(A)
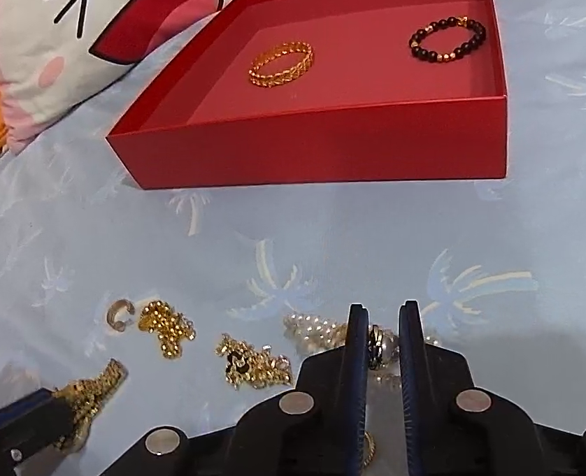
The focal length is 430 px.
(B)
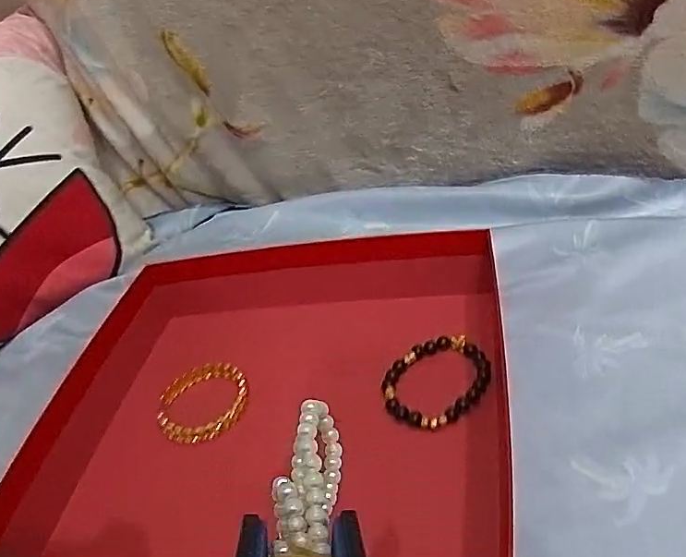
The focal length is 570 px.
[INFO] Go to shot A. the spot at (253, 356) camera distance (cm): 17.9
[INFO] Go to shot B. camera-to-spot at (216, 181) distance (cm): 54.9
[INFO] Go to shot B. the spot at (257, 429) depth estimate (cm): 30.7
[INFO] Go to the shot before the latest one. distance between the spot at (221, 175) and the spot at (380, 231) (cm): 10.7
